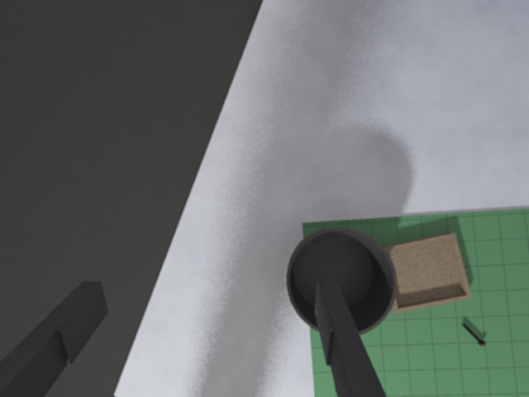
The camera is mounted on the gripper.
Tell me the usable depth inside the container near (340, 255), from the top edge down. 6 cm
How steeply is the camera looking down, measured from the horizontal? 85 deg
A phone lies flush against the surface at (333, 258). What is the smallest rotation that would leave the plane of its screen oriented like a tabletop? 0 deg
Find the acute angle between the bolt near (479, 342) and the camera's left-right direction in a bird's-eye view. 46 deg
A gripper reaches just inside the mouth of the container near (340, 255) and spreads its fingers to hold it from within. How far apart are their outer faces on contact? 11 cm
